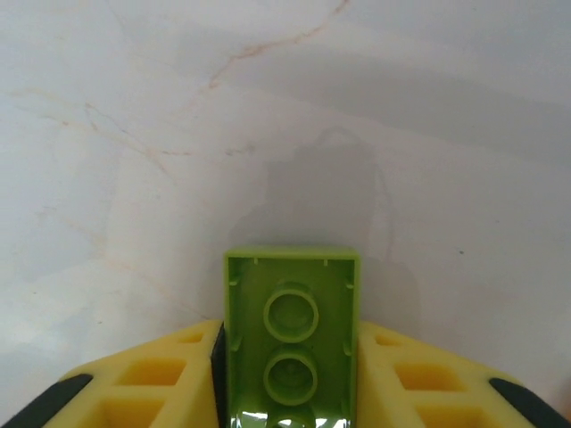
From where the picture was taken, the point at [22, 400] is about 106 mm away.
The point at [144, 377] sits 72 mm from the camera.
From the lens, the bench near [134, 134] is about 96 mm away.
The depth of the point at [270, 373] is 82 mm.
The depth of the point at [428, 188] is 90 mm.
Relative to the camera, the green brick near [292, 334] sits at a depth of 79 mm.
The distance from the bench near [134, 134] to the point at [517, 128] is 100 mm.
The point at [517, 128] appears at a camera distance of 86 mm.
